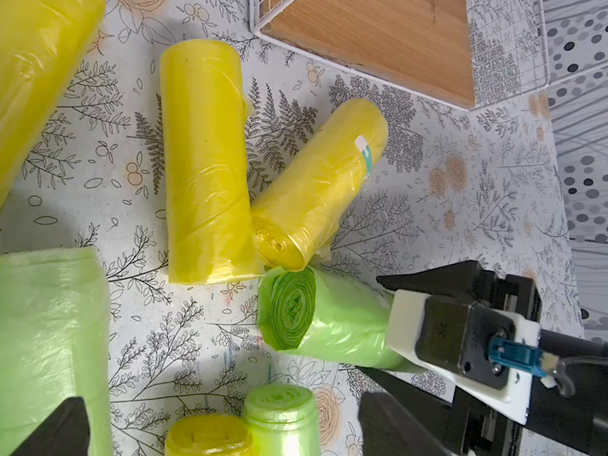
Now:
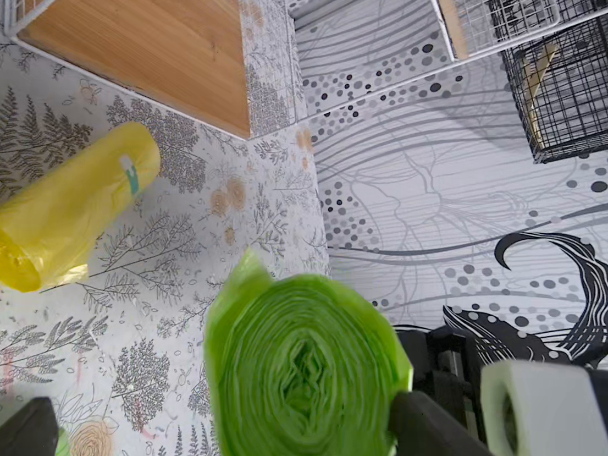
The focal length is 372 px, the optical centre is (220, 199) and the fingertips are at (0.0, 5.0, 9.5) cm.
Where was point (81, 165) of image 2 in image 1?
[322, 146]
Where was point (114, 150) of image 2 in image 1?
[348, 130]
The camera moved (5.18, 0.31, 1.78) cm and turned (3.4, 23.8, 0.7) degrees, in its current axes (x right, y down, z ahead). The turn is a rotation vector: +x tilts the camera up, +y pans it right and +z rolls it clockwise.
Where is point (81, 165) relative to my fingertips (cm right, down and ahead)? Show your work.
Same point in image 1: (322, 146)
Lens distortion: small
With the camera's turn undone = (322, 146) rotated by (-3.4, -23.8, -0.7) degrees = (164, 169)
Parallax in x = 164 - 81 = 83 px
Pixels from centre = 164 - 220 = -56 px
Depth = (focal length * move right - pixels from centre * move ahead) / parallax = (372 * 5.18 - (-56) * 1.78) / 83 = (1926.96 - (-99.68)) / 83 = 2026.64 / 83 = 24.4 cm
Right of the camera = (x - centre x) * depth / focal length = (81 - 220) * 24.4 / 372 = -9.1 cm
Down from the camera = (y - centre y) * depth / focal length = (165 - 199) * 24.4 / 372 = -2.2 cm
Offset = (right, down, depth) - fingertips = (-9.1, -2.2, 24.4) - (0.0, 5.0, 9.5) = (-9.1, -7.2, 14.9) cm
If I closed now, would that point be between the fingertips? no
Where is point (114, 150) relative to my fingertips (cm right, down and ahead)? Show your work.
Same point in image 1: (348, 130)
Lens distortion: small
With the camera's turn undone = (348, 130) rotated by (-3.4, -23.8, -0.7) degrees = (188, 155)
Parallax in x = 188 - 114 = 74 px
Pixels from centre = 188 - 220 = -32 px
Depth = (focal length * move right - pixels from centre * move ahead) / parallax = (372 * 5.18 - (-32) * 1.78) / 74 = (1926.96 - (-56.96)) / 74 = 1983.92 / 74 = 26.8 cm
Right of the camera ≈ -7.7 cm
Down from the camera ≈ -3.3 cm
Offset = (right, down, depth) - fingertips = (-7.7, -3.3, 26.8) - (0.0, 5.0, 9.5) = (-7.7, -8.3, 17.3) cm
If I closed now, would that point be between the fingertips? no
